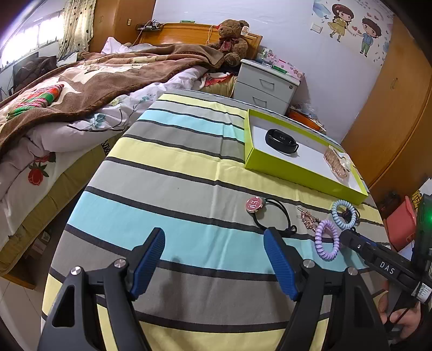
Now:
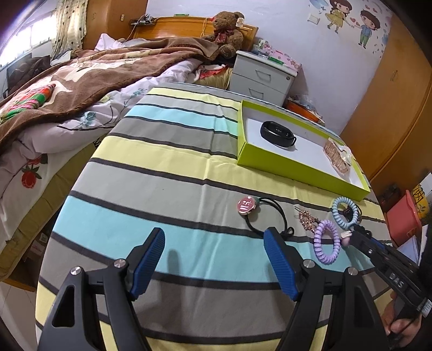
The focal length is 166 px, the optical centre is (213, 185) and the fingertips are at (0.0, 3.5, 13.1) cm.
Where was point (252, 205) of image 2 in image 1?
[259, 204]
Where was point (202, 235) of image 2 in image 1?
[215, 230]
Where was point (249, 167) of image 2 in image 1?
[256, 171]
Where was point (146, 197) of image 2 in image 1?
[161, 195]
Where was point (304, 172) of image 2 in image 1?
[306, 176]
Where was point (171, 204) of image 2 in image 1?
[186, 202]
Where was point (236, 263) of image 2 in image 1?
[246, 255]
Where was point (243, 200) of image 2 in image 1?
[251, 199]
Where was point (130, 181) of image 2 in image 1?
[145, 180]
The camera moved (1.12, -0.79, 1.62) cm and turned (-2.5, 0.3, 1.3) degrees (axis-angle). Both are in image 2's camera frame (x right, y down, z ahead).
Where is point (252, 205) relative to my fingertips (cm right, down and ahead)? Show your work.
Same point in image 1: (259, 204)
Lens distortion: small
Corrected for the turn = (259, 204) rotated by (2.5, -0.3, -1.3) degrees = (258, 196)
Disparity in y = 196 - 205 = -9 px, too small to triangulate
Depth ≈ 16.3 cm
Right of the camera = (x - centre x) * depth / focal length = (252 - 213) * 16.3 / 166 = 3.8 cm
Down from the camera = (y - centre y) * depth / focal length = (205 - 185) * 16.3 / 166 = 2.0 cm
From the fingertips = (right, down, depth) - fingertips = (3.8, 2.0, 16.3) - (0.0, 3.5, 13.1) = (3.8, -1.5, 3.2) cm
Between the fingers? no
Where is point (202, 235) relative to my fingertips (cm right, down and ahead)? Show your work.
Same point in image 1: (215, 230)
Lens distortion: small
Corrected for the turn = (215, 230) rotated by (2.5, -0.3, -1.3) degrees = (215, 222)
Disparity in x = 215 - 202 = 13 px
Pixels from centre = 215 - 213 = 2 px
Depth = (focal length * move right - pixels from centre * move ahead) / disparity = (166 * 1.12 - 2 * 1.62) / 13 = (185.92 - 3.24) / 13 = 182.68 / 13 = 14.1 cm
Right of the camera ≈ -0.9 cm
Down from the camera ≈ 4.4 cm
From the fingertips = (right, down, depth) - fingertips = (-0.9, 4.4, 14.1) - (0.0, 3.5, 13.1) = (-0.9, 0.9, 1.0) cm
Between the fingers? maybe
